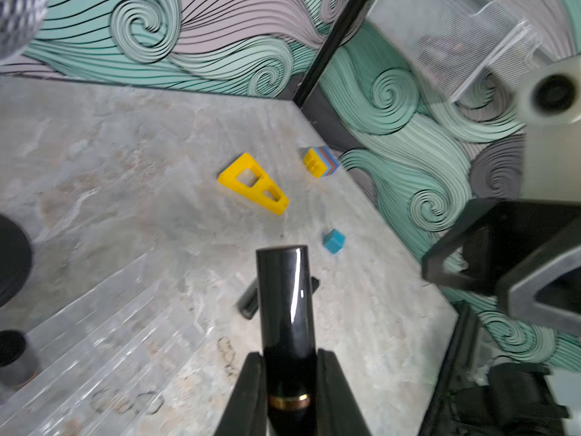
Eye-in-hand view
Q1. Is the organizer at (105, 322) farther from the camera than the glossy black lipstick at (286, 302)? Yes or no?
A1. Yes.

